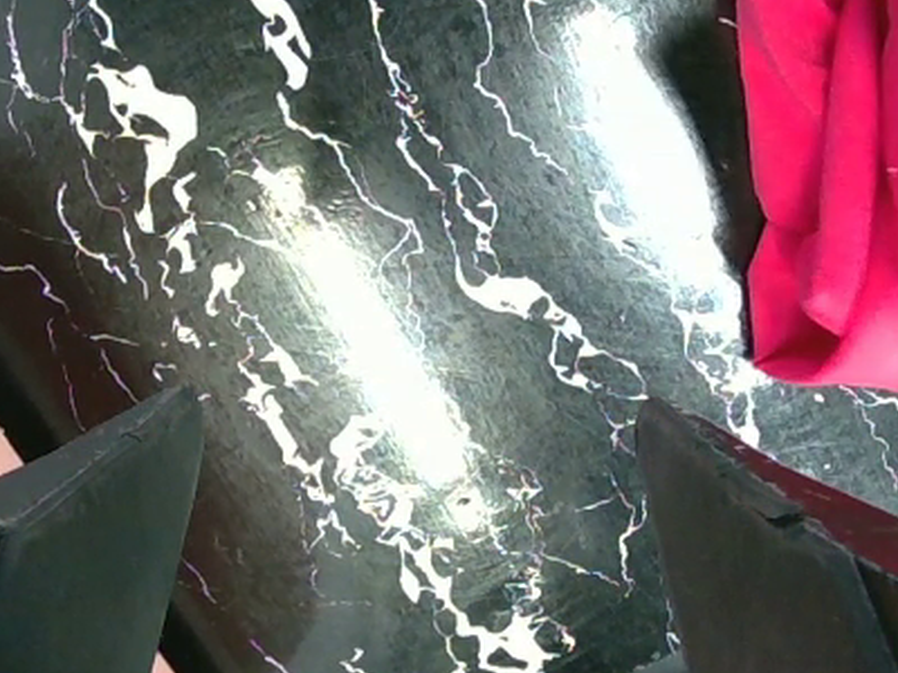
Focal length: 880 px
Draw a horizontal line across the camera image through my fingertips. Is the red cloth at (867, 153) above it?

Yes

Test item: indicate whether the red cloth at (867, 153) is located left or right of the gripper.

Right

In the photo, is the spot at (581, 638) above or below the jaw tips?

Below

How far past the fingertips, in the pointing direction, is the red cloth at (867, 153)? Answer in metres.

0.133 metres

